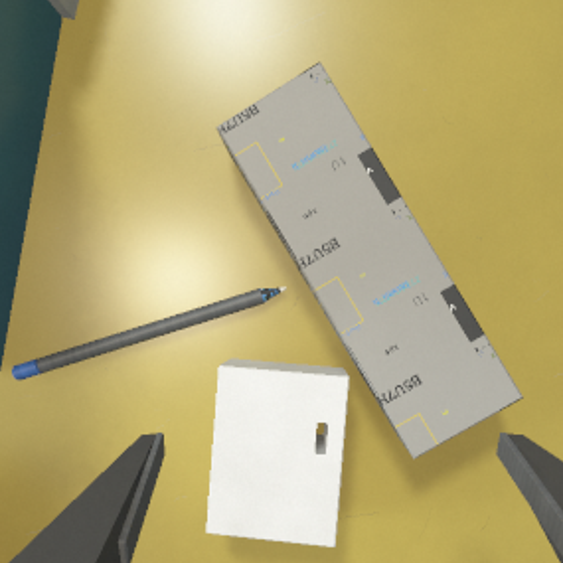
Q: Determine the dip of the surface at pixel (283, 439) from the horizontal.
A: 0 degrees.
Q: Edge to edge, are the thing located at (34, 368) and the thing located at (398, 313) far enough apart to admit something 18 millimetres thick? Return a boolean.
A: False
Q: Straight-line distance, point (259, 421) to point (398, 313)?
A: 67 millimetres.
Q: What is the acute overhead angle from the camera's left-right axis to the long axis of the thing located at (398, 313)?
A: 59 degrees.
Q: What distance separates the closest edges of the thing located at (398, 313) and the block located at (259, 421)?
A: 5 millimetres.
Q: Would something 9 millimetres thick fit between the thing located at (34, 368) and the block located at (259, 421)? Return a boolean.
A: True
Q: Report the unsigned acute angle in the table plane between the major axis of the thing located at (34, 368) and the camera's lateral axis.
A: 17 degrees.
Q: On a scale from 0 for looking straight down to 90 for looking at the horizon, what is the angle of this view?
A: 5 degrees.
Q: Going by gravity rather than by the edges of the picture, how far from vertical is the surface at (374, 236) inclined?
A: 90 degrees.
